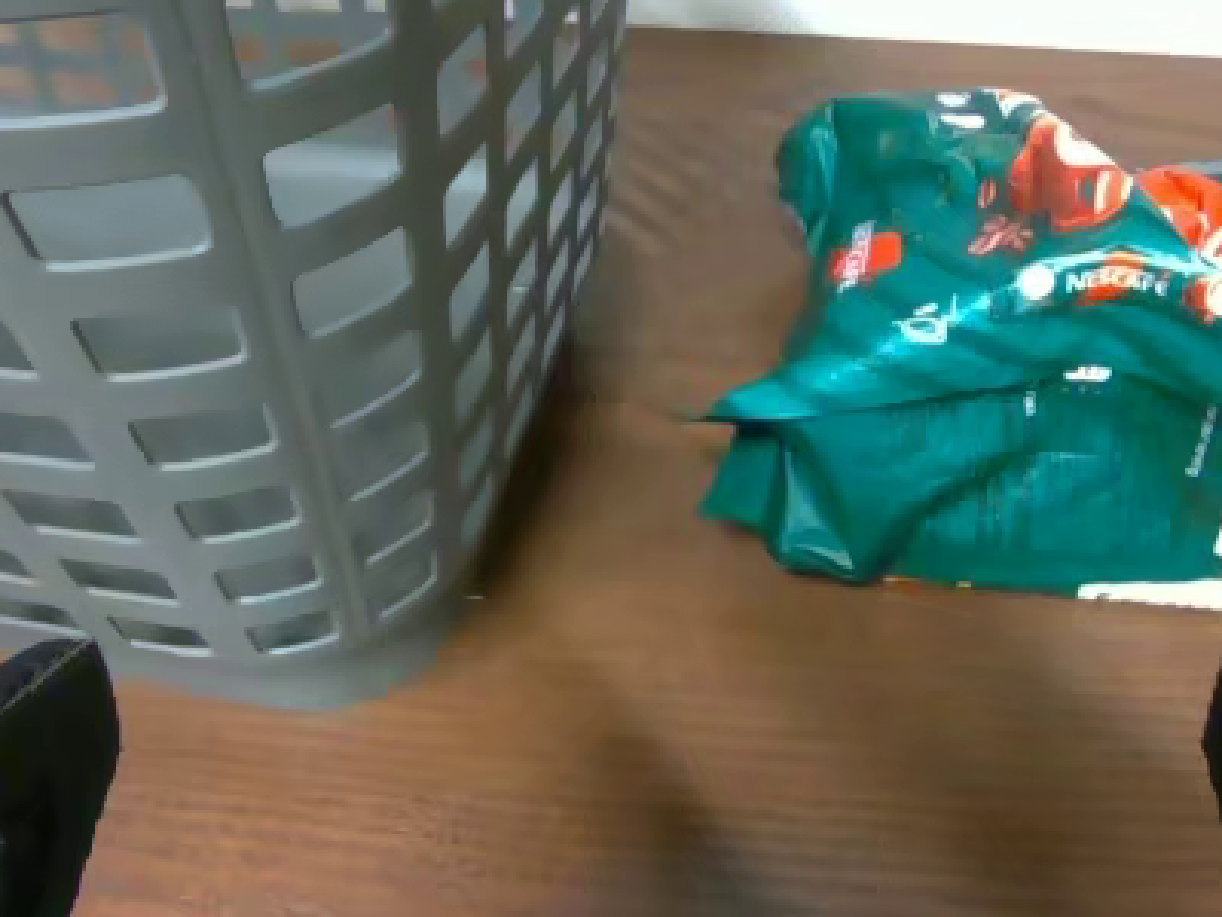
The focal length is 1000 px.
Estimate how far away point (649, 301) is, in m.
0.40
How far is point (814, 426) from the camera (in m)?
0.26
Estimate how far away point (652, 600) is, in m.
0.29
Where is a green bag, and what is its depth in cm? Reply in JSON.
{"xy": [1058, 417], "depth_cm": 24.9}
